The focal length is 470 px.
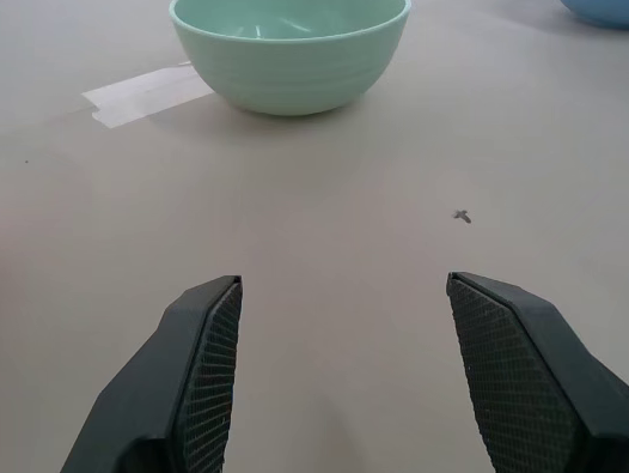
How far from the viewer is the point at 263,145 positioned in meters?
0.267

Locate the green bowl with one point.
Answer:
[289,38]

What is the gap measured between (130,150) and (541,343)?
252 millimetres

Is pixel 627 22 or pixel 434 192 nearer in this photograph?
pixel 434 192

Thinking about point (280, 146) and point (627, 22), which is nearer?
point (280, 146)

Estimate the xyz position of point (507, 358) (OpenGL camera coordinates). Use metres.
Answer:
(0.031, -0.020, -0.076)

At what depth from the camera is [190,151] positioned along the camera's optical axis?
0.873ft

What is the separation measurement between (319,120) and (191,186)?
0.298 feet

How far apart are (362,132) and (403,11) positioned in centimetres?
6.7

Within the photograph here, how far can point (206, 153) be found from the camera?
0.263 meters

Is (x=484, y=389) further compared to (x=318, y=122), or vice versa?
(x=318, y=122)

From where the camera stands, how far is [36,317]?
0.574ft

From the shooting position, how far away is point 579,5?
0.396 m

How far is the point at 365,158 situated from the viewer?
0.252 m

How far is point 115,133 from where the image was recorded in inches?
11.22

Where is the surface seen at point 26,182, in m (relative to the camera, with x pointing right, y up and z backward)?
(-0.154, 0.029, -0.248)

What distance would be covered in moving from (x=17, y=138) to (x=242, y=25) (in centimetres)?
16.3

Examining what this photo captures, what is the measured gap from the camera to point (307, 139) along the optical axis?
0.269 m
